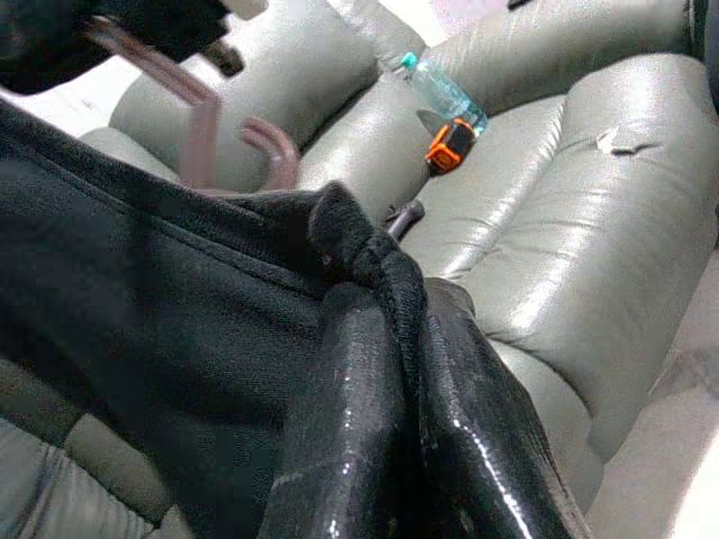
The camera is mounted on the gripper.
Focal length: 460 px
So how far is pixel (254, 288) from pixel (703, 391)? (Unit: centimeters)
Roughly 91.7 centimeters.

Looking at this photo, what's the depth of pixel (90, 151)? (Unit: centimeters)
Estimated at 11.1 centimeters.

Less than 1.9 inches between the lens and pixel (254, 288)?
no

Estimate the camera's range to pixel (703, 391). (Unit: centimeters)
Close to 76.4 centimeters.

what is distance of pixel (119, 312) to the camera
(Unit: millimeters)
I'd say 114 millimeters.

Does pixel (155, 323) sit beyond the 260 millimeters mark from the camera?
no

